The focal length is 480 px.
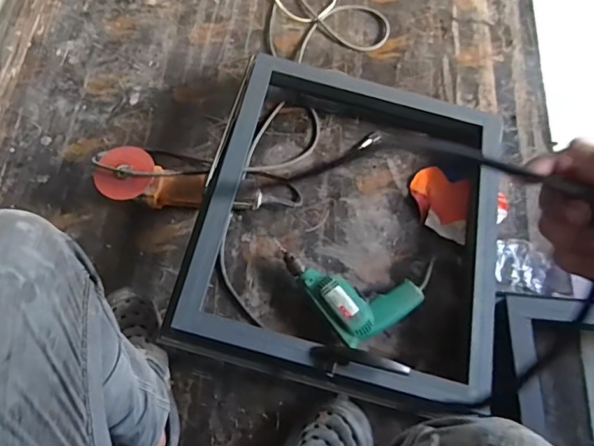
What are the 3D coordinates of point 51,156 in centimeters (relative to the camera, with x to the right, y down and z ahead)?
(-49.4, -13.4, 92.6)

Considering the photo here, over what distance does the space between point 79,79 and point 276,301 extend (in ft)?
2.094

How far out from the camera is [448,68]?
107.7 cm

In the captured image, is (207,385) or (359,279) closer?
(207,385)

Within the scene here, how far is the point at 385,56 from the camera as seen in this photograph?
107.6cm

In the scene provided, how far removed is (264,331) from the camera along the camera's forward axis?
28.75 inches

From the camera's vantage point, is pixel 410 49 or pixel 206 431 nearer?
pixel 206 431

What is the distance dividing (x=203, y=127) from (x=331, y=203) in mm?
308

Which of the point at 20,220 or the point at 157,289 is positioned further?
the point at 157,289

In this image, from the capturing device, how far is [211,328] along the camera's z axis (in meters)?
0.713

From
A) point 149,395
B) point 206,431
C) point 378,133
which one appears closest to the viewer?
point 149,395

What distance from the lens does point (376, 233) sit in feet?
2.997

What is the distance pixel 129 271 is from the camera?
844 mm

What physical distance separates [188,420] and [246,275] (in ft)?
0.842

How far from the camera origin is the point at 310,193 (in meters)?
0.935

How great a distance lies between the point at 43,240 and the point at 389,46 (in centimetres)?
90.7

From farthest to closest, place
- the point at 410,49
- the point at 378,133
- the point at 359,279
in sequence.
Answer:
the point at 410,49 > the point at 378,133 > the point at 359,279

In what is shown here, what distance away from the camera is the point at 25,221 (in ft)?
1.297

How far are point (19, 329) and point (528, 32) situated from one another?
3.833 ft

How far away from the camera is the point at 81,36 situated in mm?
1046

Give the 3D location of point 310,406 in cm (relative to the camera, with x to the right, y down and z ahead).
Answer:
(2.0, 29.4, 79.0)

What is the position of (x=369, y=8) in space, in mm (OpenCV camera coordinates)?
(163, -492, 1130)

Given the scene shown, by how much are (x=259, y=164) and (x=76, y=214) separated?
363 mm
